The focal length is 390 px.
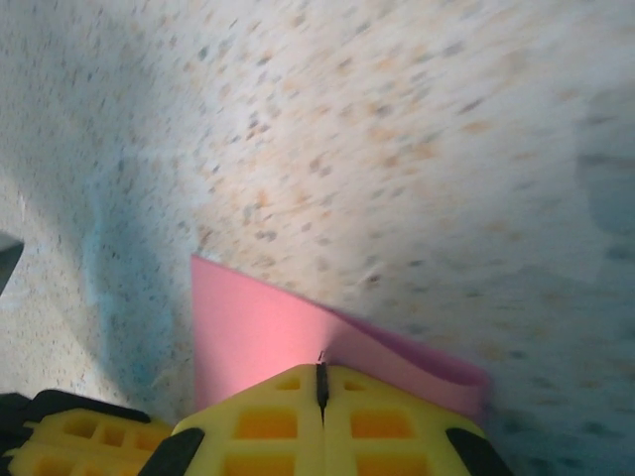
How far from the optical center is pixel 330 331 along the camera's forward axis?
9.2 centimetres

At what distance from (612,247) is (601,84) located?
0.075 feet

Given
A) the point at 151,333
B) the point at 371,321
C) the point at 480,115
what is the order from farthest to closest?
the point at 151,333 > the point at 371,321 > the point at 480,115

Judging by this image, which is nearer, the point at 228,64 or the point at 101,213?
the point at 228,64

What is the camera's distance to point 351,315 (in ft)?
0.287

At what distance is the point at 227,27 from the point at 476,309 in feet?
0.291

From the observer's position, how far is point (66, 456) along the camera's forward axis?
117mm

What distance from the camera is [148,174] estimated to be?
0.437 ft

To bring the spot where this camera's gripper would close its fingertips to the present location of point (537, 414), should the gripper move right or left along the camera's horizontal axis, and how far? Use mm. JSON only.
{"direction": "right", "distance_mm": 36}

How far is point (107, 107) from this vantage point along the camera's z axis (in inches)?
5.70

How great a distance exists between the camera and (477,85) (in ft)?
0.208

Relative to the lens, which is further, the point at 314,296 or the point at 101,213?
the point at 101,213

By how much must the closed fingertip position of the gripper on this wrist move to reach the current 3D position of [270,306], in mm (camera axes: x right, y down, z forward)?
(-14, -17, 12)

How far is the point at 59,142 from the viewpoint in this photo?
0.591 feet

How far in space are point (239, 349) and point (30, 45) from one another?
0.183 meters

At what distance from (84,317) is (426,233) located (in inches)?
7.45

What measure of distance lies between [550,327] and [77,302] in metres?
0.212

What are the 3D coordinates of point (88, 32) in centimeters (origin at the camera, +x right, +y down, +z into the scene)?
(-8.7, -7.9, 14.5)

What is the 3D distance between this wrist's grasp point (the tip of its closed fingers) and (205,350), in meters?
0.052

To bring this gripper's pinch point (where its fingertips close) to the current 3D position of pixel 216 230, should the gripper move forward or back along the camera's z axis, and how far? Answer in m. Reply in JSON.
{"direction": "forward", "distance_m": 0.021}

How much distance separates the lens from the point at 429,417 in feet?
0.215

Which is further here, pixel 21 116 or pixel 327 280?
pixel 21 116

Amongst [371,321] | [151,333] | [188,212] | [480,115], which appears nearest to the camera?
[480,115]

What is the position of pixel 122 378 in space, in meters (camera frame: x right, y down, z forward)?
(-0.090, 0.063, 0.177)

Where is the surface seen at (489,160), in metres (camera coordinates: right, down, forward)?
(0.028, -0.014, 0.064)

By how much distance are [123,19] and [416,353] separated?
13.8 cm

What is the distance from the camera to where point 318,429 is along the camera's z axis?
0.062 metres
